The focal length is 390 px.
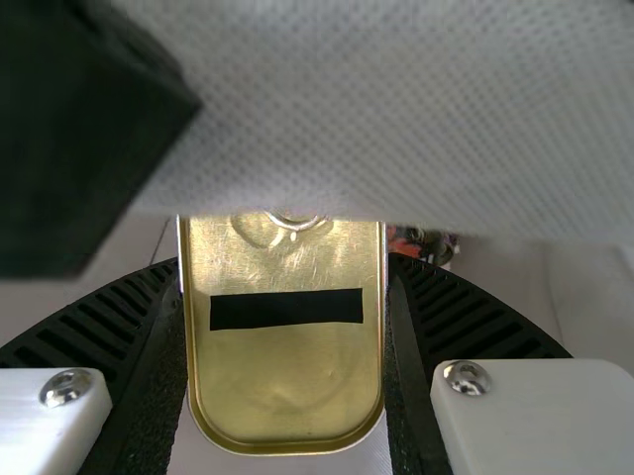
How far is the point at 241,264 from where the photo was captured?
0.104m

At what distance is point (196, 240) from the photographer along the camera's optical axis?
4.04 inches

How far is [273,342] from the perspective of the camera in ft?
0.345

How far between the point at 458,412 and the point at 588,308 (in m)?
0.238

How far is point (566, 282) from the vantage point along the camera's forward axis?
0.252 metres

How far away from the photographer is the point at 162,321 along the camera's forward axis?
89mm

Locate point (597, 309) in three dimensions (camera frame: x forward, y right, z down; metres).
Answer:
(0.241, 0.175, 0.045)

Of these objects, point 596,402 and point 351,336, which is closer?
point 596,402

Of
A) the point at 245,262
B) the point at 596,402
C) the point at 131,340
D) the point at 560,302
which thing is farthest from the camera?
the point at 560,302

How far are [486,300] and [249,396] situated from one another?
0.218ft

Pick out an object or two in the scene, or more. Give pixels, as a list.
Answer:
- blurred dark block (79, 148)

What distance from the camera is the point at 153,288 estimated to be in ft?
0.328

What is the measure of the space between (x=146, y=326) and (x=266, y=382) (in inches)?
1.45

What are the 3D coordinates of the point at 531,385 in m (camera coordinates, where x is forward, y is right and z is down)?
(0.061, 0.034, 0.024)

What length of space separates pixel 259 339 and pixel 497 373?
6.1cm

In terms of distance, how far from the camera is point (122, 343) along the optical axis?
8.0 centimetres

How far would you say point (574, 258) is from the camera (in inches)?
10.18

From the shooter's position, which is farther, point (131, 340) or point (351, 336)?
point (351, 336)
